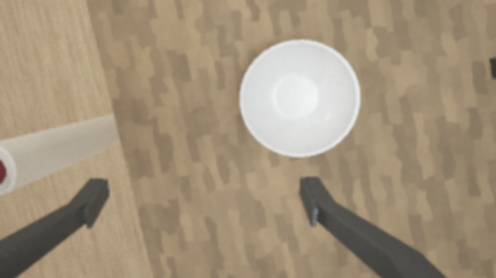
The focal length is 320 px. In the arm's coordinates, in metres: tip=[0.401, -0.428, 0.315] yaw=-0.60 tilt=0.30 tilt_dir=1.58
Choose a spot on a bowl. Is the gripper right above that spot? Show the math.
Bowl: pixel (300, 99)
Going straight down, the gripper lands at: (255, 111)
Gap right in the picture: about 0.063 m
Gap up in the picture: about 0.016 m
Picture right, in the arm's axes = (cos(yaw), sin(yaw)) = (cos(-0.60), sin(-0.60)) = (0.825, -0.565)
Picture up, in the arm's axes = (-sin(yaw), cos(yaw)) = (0.565, 0.825)
Move = gap right * picture right + gap up * picture up = 0.063 * (0.825, -0.565) + 0.016 * (0.565, 0.825) = (0.061, -0.022) m
New position = tip + move = (0.401, -0.428) + (0.061, -0.022) = (0.462, -0.450) m
Distance to move = sqrt(0.061^2 + (-0.022)^2) = 0.065 m
Lined up (within 0.02 m)? 0.065 >= 0.02, so no
